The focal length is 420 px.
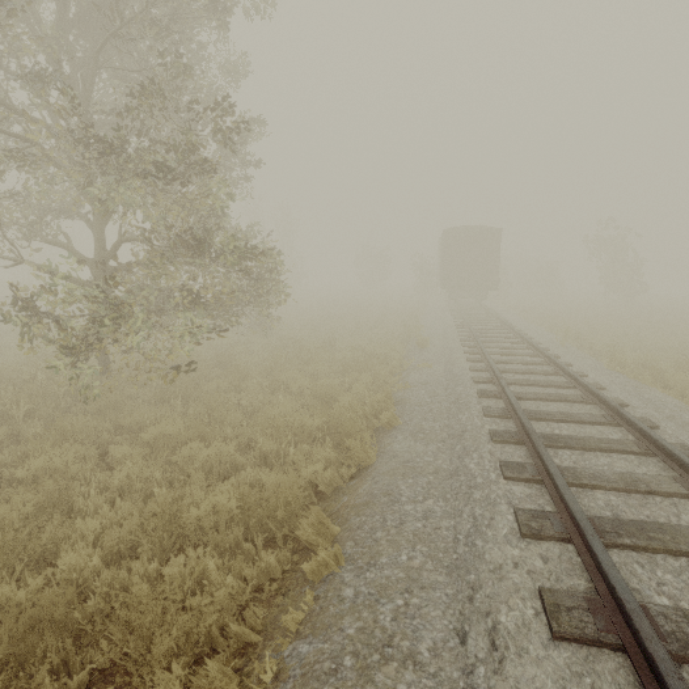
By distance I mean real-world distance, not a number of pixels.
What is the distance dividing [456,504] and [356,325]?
47.7 feet

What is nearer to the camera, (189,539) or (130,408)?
(189,539)

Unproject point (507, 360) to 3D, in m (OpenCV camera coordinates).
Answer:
(4.15, 0.41, 10.53)

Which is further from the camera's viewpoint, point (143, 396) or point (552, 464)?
point (143, 396)

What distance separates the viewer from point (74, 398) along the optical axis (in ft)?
28.7

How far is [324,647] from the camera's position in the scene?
2.89 m

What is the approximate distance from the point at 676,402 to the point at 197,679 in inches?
355

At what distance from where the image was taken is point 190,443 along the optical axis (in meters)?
6.01

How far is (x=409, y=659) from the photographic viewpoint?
8.93 ft

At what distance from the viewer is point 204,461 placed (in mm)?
5945

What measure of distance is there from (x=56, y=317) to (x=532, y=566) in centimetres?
819

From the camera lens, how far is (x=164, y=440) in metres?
6.50

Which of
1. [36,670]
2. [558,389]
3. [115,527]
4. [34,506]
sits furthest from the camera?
[558,389]

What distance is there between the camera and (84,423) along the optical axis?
6.76 metres

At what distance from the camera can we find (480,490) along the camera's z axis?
450cm

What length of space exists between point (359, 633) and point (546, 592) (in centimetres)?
135

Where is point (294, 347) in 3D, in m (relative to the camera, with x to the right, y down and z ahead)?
(-1.62, 0.09, 13.71)

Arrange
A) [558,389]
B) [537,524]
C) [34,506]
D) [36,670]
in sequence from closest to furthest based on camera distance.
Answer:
[36,670], [537,524], [34,506], [558,389]

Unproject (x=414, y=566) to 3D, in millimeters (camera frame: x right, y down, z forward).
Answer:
(595, 1861, 3556)

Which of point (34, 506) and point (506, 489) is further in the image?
point (34, 506)

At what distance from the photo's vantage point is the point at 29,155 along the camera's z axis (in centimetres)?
754

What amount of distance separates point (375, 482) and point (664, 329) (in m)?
19.2

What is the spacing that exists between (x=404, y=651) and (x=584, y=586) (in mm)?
1452
